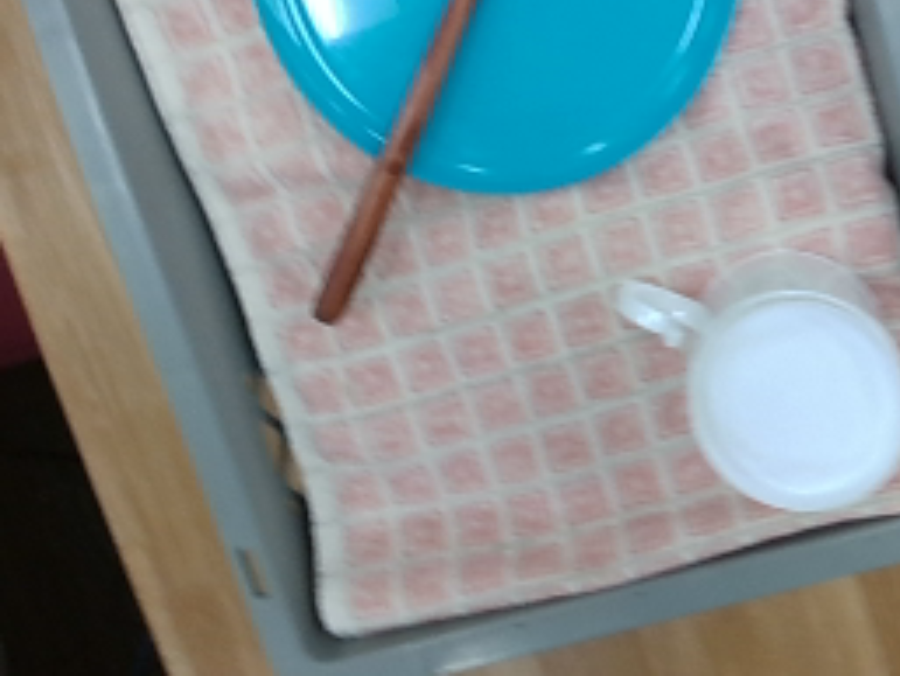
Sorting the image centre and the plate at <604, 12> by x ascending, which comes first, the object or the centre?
the centre

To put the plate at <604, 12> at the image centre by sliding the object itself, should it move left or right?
left

